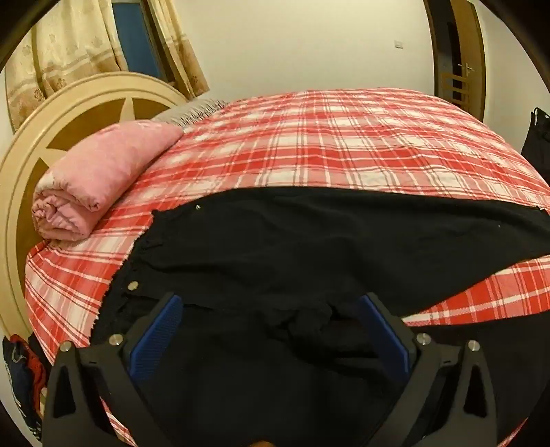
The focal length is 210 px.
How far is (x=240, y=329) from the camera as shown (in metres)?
0.170

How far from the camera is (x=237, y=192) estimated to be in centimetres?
33.1

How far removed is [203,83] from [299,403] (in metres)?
1.878

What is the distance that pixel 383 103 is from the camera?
676 mm

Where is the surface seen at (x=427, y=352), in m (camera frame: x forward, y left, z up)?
(0.052, -0.059, -0.044)

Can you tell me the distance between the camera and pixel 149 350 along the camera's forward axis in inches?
2.64

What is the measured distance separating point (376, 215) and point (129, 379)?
0.295 m

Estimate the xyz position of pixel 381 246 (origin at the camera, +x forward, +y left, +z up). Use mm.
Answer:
(222, -133, -14)

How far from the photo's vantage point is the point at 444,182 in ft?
0.878

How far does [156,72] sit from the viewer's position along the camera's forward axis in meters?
1.062

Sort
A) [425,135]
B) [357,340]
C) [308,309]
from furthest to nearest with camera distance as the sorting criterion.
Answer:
1. [425,135]
2. [308,309]
3. [357,340]

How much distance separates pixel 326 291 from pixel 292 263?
4.5 centimetres

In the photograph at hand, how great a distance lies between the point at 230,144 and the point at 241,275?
44.2cm

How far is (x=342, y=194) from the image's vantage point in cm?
29.7

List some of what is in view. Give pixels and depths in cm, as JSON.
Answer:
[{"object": "black pants", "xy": [309, 241], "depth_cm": 23.1}, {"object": "plaid bed", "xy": [327, 138], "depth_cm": 45.8}]

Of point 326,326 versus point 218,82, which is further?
point 218,82

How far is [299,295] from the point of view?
0.190 metres

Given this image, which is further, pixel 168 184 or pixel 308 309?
pixel 168 184
